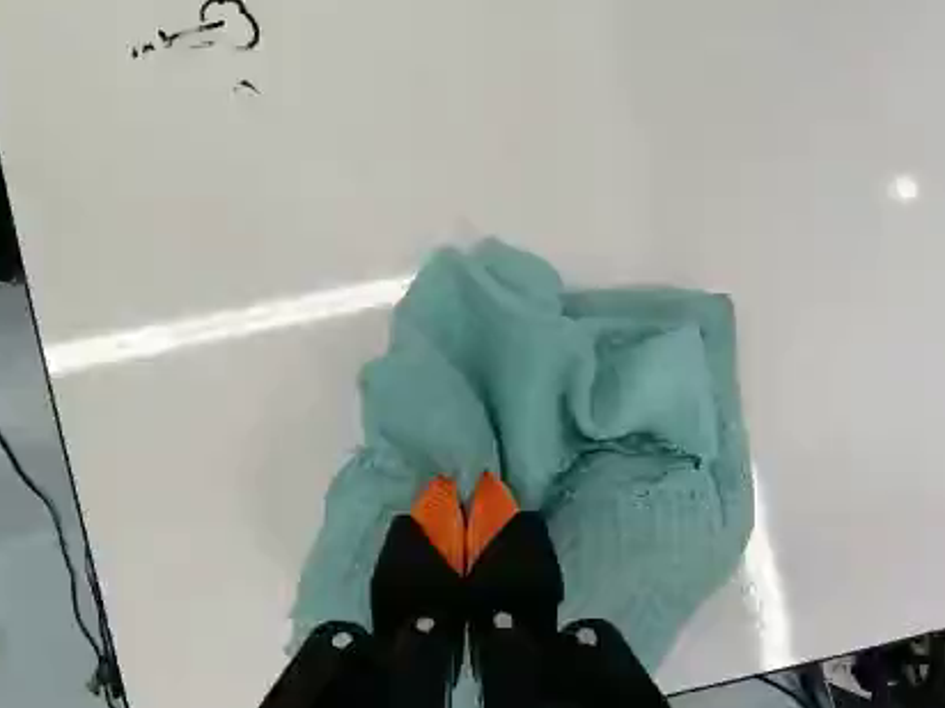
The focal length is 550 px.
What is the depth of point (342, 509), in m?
0.20
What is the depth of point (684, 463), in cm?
19.8
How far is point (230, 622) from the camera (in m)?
0.25
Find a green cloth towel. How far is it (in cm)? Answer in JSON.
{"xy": [592, 397], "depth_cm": 19.9}
